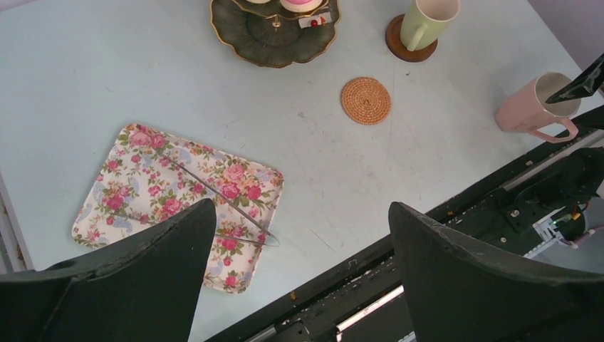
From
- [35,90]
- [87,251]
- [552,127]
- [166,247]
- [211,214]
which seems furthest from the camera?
[552,127]

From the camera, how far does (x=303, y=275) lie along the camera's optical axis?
50.8 cm

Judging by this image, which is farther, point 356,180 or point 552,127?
point 552,127

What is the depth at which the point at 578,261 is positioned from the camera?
1.806ft

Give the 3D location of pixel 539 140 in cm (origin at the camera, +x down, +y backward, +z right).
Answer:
(-6.2, -60.5, 47.1)

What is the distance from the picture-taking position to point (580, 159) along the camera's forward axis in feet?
1.52

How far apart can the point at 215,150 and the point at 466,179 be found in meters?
0.46

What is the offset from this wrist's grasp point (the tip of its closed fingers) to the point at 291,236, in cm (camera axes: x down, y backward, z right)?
(9.3, -37.1, -1.8)

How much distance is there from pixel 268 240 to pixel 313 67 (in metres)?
0.34

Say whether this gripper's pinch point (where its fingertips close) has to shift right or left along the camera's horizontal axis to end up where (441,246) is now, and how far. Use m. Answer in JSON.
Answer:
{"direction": "right", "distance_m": 0.043}

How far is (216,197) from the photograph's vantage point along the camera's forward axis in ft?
1.72

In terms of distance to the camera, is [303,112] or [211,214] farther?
[303,112]

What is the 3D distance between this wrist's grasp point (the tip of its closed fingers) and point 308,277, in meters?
0.39

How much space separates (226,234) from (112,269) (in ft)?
1.49

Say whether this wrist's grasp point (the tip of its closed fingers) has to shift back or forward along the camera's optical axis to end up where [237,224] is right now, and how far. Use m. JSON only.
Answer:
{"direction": "forward", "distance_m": 0.366}

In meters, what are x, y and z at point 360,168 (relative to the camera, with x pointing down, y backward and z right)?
(-0.006, -0.560, 0.102)

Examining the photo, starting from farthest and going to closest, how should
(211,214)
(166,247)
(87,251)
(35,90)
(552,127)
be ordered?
(552,127) → (35,90) → (87,251) → (211,214) → (166,247)

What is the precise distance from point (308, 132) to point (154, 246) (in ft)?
1.60

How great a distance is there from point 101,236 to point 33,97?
0.941 ft

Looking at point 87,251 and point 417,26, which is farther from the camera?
point 417,26

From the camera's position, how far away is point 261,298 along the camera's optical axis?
49.4 centimetres

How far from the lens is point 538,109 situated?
1.645ft

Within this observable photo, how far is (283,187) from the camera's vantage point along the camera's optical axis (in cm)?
53.9

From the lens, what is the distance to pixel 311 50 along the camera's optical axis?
0.57 m

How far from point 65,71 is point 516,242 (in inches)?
34.43

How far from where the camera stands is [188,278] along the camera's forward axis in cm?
11.5

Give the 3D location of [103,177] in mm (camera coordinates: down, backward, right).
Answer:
(10, -513, -338)
